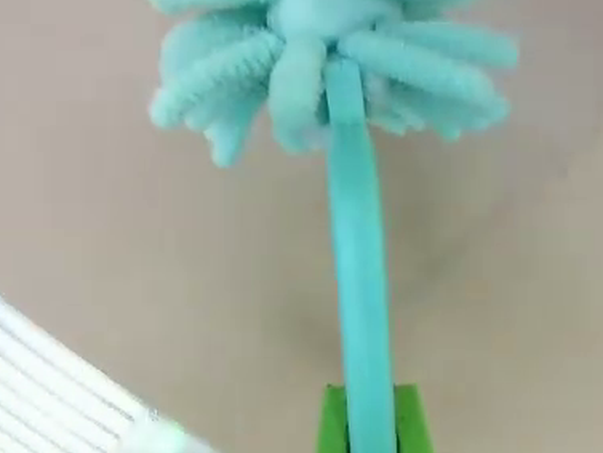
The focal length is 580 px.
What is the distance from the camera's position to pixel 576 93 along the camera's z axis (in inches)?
10.68

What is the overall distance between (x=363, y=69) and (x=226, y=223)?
8.11 inches

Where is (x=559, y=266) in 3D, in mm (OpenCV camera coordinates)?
(144, 21, 301)

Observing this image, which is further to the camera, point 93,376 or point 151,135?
point 93,376

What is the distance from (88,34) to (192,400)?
0.217 metres

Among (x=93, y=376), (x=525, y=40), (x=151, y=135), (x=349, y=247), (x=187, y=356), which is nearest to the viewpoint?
(x=349, y=247)

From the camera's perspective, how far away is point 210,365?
12.92 inches

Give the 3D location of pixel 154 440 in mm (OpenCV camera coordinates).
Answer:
(-144, 201, 514)

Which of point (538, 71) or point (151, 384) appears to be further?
point (151, 384)

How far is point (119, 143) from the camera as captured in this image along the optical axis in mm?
290

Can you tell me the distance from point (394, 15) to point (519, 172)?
20.6cm

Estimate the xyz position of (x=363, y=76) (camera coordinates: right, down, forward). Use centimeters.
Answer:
(1.1, -2.8, 10.4)

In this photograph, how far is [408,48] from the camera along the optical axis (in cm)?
10.0

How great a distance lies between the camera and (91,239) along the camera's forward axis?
30.7 cm

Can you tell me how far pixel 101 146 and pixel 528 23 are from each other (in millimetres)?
227

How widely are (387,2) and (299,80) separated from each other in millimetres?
23

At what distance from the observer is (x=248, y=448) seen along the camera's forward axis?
346 mm

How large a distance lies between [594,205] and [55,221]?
0.980 feet

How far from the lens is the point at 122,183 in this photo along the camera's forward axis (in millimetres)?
296

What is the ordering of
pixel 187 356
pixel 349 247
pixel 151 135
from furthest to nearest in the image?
pixel 187 356
pixel 151 135
pixel 349 247

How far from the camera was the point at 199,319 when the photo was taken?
12.57 inches

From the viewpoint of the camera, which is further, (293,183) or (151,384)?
(151,384)

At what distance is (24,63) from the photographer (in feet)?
0.909
